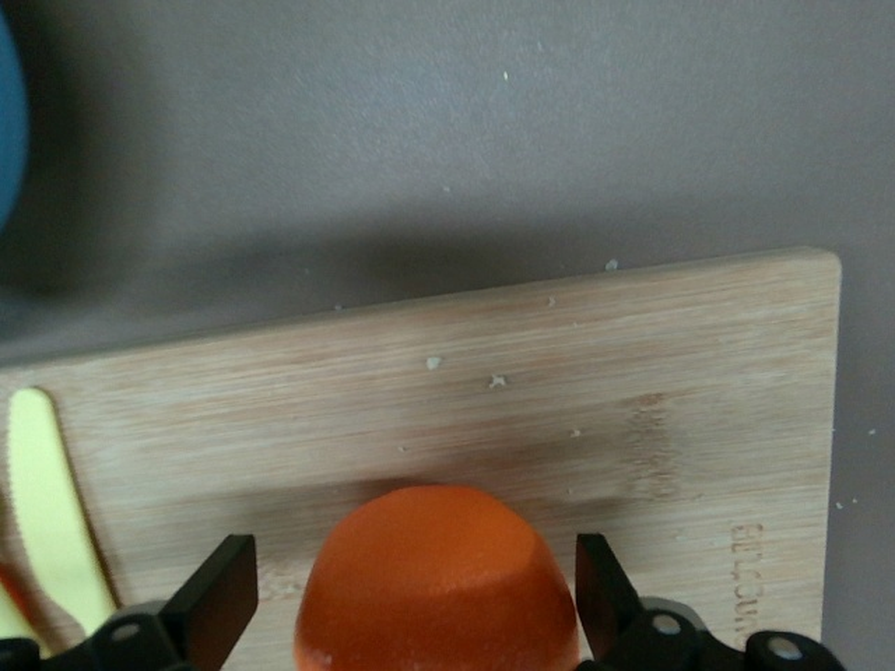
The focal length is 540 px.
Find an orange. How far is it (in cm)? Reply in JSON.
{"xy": [434, 579], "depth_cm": 12.5}
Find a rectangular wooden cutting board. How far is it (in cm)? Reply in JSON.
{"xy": [648, 408], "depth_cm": 16.0}
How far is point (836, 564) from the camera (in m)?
0.19
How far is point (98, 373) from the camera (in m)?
0.16
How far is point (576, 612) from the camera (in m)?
0.14
